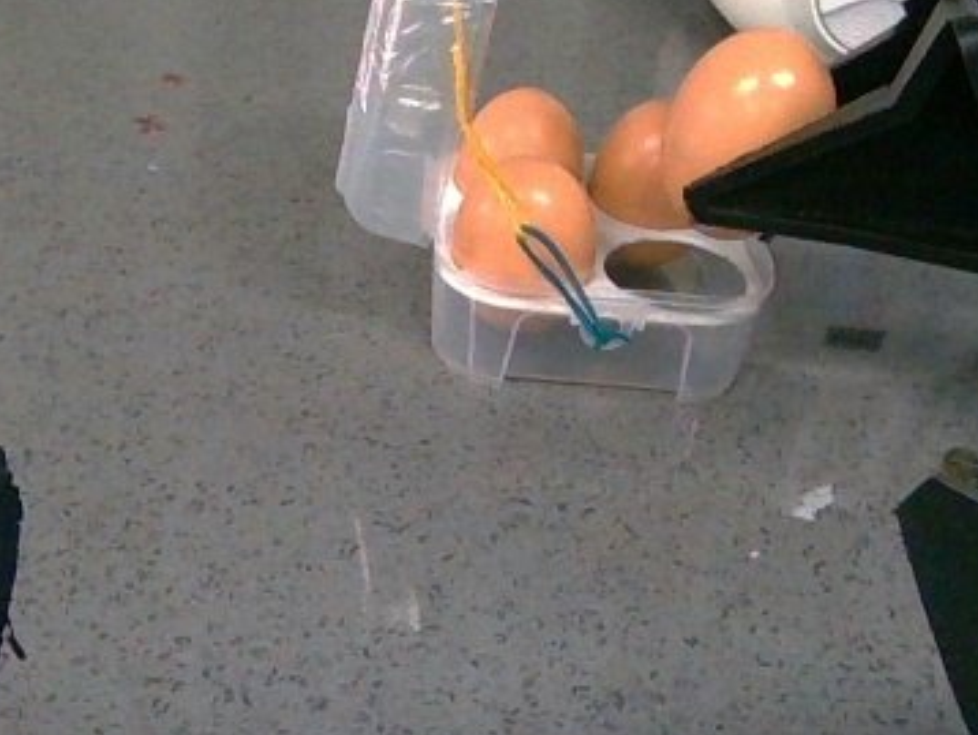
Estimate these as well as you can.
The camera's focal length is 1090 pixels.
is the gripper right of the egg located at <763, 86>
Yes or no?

No

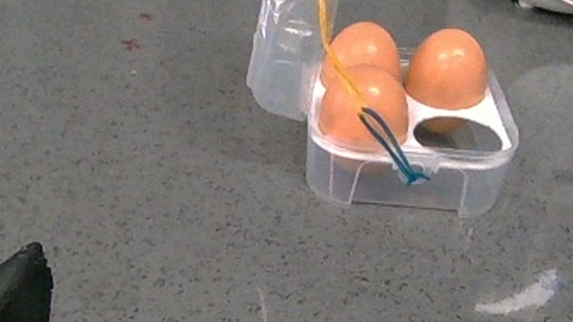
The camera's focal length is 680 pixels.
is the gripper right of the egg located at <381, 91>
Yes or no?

No

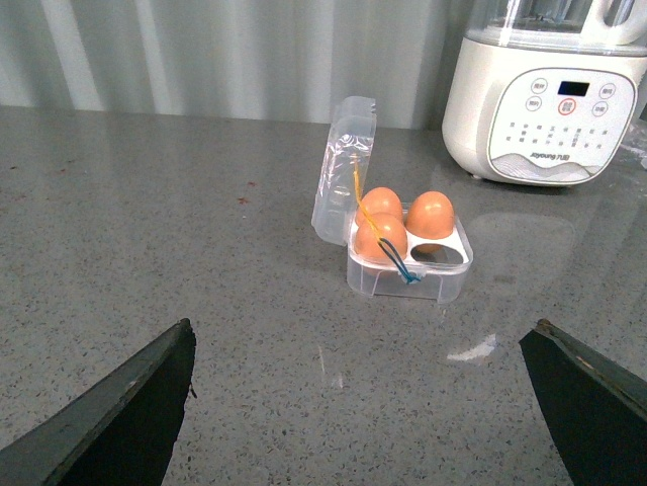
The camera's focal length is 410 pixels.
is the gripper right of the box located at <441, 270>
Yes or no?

No

